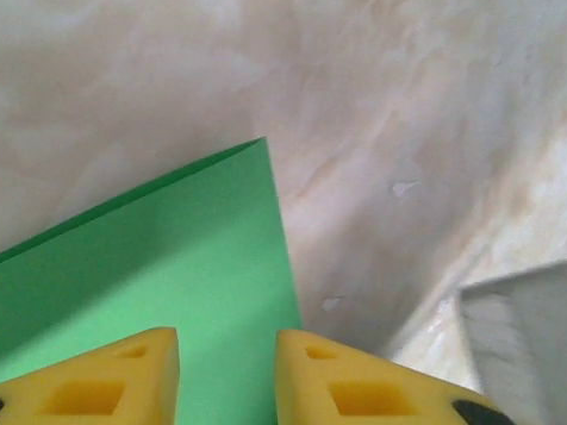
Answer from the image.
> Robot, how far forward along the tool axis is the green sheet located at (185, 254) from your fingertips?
33 millimeters
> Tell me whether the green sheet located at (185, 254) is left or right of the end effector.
Left
